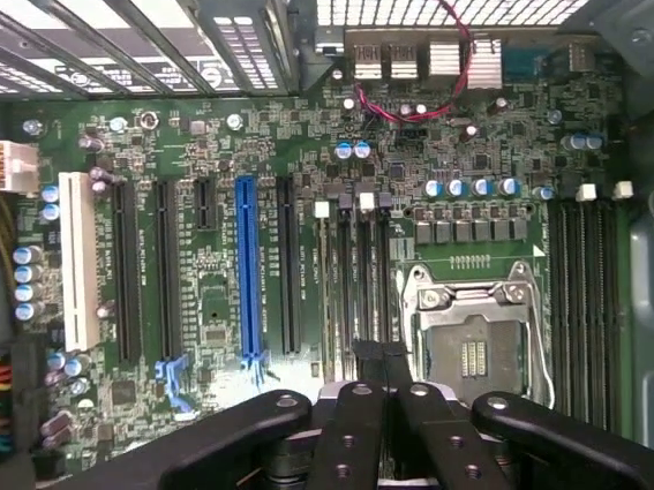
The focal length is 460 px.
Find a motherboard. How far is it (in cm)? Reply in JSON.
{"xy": [213, 248], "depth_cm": 23.5}
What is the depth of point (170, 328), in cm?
22.7
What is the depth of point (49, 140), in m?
0.228
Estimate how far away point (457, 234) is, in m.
0.238
